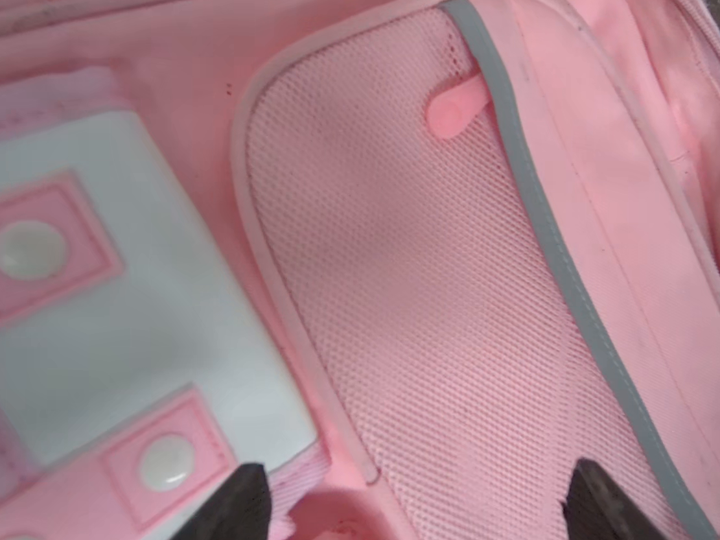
Q1. The pink backpack at 284,153: lateral and vertical shift needed to align the TCP?
A1. 39 mm to the left, then 51 mm up.

Q2. Going 100 mm along the direction the fingers point: short of the pink backpack at 284,153 still? Write 1 for yes and 0 for no.
A2. 0

